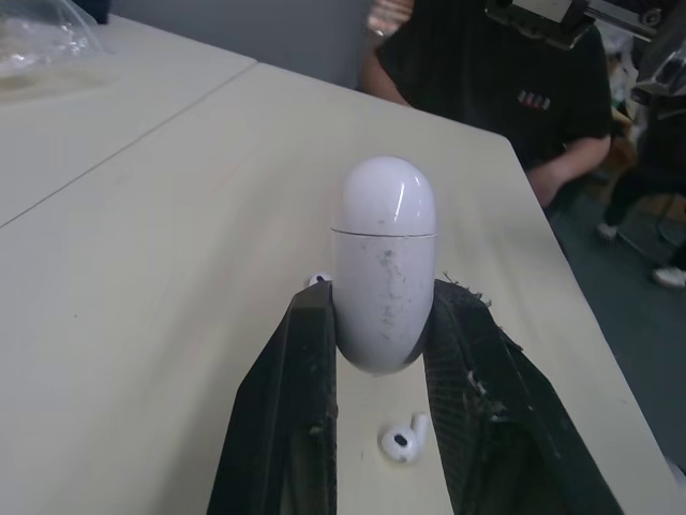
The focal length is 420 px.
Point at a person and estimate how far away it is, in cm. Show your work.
Position in the image: (504, 85)
Endpoints: (361, 69), (611, 126)
Apparent size = √((611 − 361)² + (126 − 69)²) = 256 px
Physical size ≈ 54.7 cm
Depth = focal length × physical size ÷ apparent size = 420 × 54.7 ÷ 256 = 89.7 cm
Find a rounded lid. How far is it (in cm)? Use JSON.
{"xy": [388, 192], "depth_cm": 7.6}
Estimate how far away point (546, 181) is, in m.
0.92
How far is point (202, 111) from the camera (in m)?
0.44
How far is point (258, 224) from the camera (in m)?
0.30
